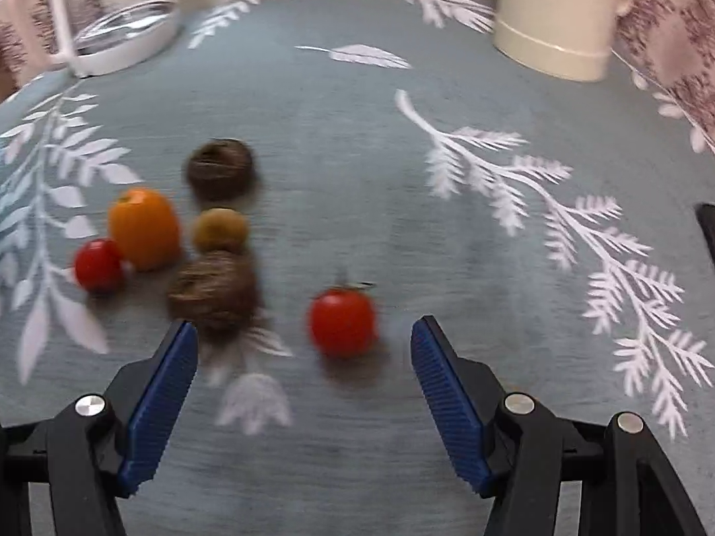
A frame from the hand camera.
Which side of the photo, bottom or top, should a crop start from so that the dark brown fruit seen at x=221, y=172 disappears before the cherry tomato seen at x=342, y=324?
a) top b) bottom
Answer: a
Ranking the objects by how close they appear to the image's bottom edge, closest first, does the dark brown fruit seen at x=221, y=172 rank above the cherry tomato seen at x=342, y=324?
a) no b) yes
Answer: a
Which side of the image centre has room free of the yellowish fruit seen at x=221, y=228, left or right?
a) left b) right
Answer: b
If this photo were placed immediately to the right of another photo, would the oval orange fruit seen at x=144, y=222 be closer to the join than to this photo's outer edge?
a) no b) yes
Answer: b
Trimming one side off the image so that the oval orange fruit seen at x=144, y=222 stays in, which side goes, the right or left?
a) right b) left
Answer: a
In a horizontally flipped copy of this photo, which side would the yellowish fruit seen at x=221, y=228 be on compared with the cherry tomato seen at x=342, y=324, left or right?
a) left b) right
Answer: b
